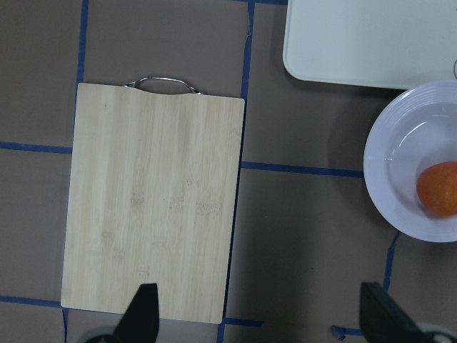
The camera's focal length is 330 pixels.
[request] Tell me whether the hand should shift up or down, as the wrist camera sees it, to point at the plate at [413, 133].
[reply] Go up.
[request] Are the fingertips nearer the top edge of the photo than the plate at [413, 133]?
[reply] No.
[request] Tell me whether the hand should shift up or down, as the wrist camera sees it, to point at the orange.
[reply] Go up.
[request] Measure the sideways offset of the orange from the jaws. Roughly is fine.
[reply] It comes to 26 cm to the right.
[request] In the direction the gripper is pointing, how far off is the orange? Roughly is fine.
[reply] It's 28 cm.
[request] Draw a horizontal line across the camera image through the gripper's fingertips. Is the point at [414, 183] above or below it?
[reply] The point at [414, 183] appears above the gripper's fingertips in the camera image.
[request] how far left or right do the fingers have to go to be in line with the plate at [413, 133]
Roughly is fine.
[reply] Estimate: 25 cm to the right.
